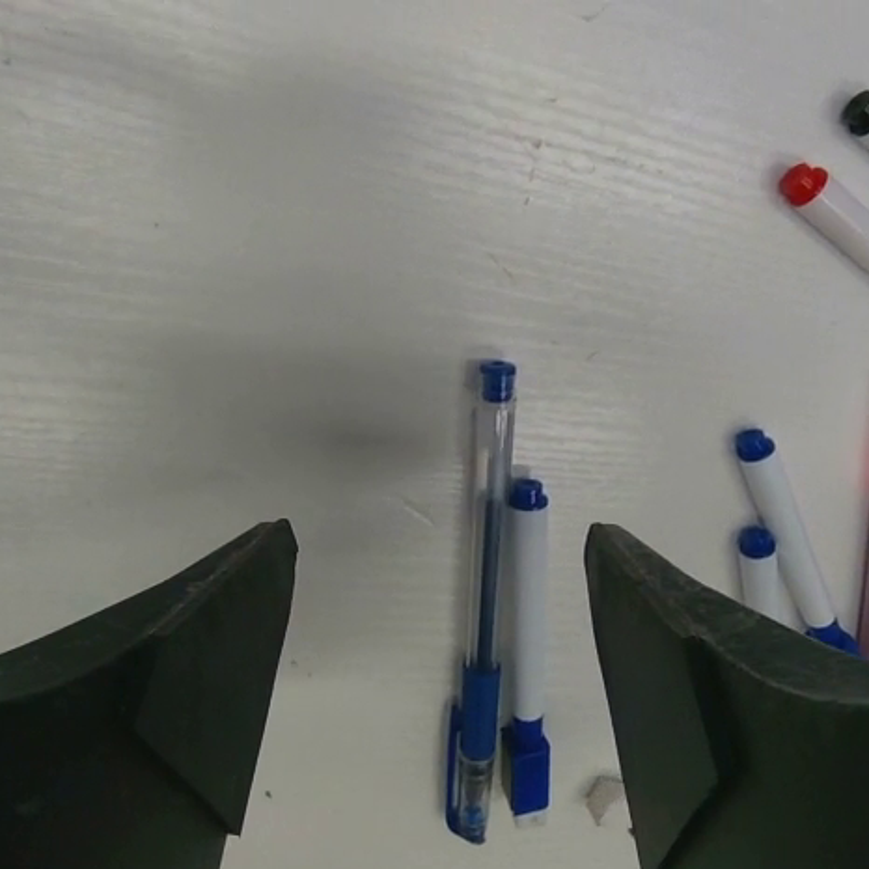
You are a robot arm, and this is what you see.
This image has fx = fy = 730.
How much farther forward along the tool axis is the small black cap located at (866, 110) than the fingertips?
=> 0.08 meters
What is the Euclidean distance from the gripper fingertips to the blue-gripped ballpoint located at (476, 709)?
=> 0.07 meters
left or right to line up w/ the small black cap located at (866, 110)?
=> right
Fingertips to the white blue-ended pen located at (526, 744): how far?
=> 0.09 meters
